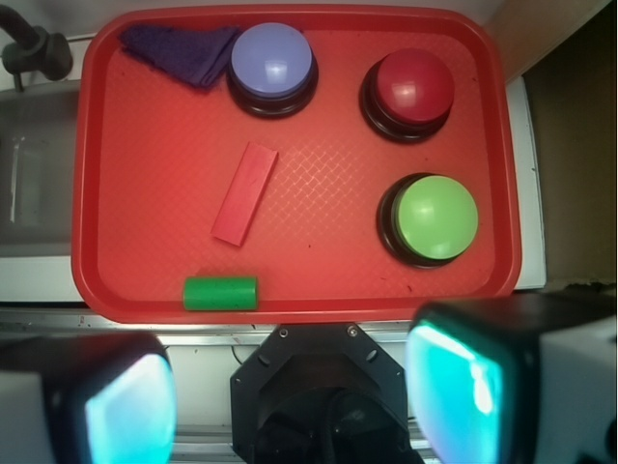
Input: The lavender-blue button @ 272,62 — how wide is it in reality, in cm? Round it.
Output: 7cm.
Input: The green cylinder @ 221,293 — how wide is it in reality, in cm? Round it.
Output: 3cm.
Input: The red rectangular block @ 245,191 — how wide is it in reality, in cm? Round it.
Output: 3cm.
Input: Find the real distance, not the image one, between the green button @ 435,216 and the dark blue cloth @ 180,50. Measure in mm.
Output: 276mm.
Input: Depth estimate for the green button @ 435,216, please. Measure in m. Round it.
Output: 0.26m.
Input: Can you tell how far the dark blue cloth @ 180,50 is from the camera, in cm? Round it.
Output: 29cm.
